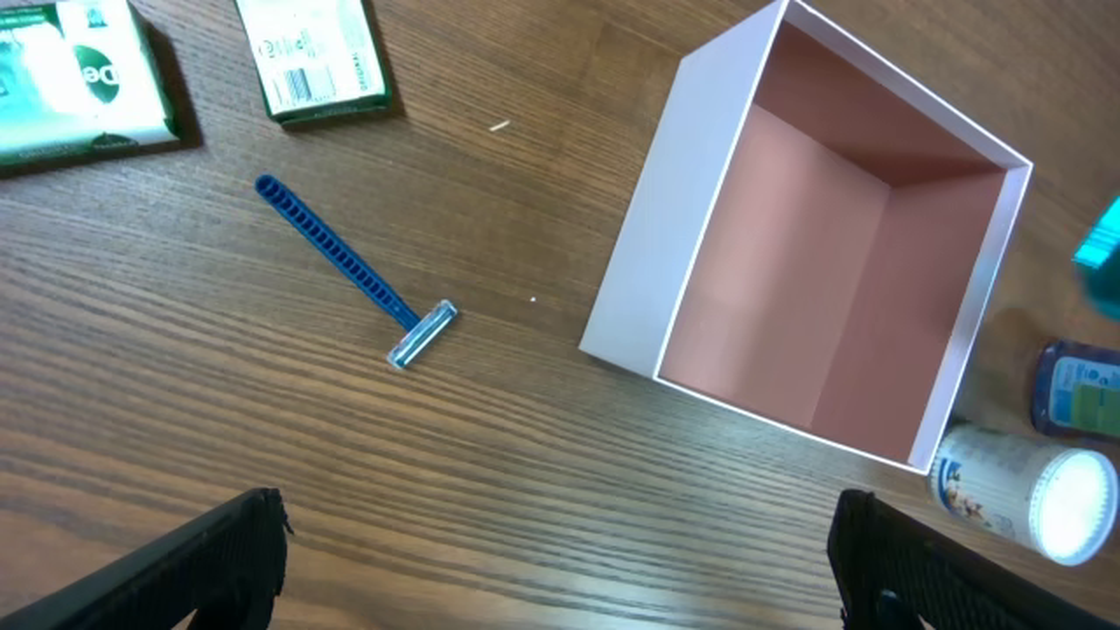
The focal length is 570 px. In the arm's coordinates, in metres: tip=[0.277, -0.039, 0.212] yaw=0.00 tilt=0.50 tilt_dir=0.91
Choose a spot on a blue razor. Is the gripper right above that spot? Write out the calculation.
Blue razor: pixel (422, 329)
Going straight down, the gripper lands at: (426, 349)
Offset right in the image ~ -0.002 m
Offset up in the image ~ 0.012 m
Image right, in the arm's axes = (cos(yaw), sin(yaw)) = (cos(0.00), sin(0.00)) = (1.000, 0.000)
Image up, in the arm's axes = (-sin(yaw), cos(yaw)) = (0.000, 1.000)
Move = offset right * image right + offset up * image up = -0.002 * (1.000, 0.000) + 0.012 * (0.000, 1.000) = (-0.002, 0.012) m
New position = tip + move = (0.277, -0.039) + (-0.002, 0.012) = (0.275, -0.027) m
Length of the move = sqrt((-0.002)**2 + 0.012**2) = 0.012 m
Lined up (within 0.02 m)? 0.012 < 0.02, so yes
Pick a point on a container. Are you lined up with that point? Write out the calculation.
Container: pixel (791, 300)
Going straight down, the gripper lands at: (426, 349)
Offset right in the image ~ 0.244 m
Offset up in the image ~ 0.027 m
Image right, in the arm's axes = (cos(yaw), sin(yaw)) = (cos(0.00), sin(0.00)) = (1.000, 0.000)
Image up, in the arm's axes = (-sin(yaw), cos(yaw)) = (0.000, 1.000)
Move = offset right * image right + offset up * image up = 0.244 * (1.000, 0.000) + 0.027 * (0.000, 1.000) = (0.244, 0.027) m
New position = tip + move = (0.277, -0.039) + (0.244, 0.027) = (0.521, -0.012) m
Length of the move = sqrt(0.244**2 + 0.027**2) = 0.245 m
Lined up (within 0.02 m)? 0.245 >= 0.02, so no
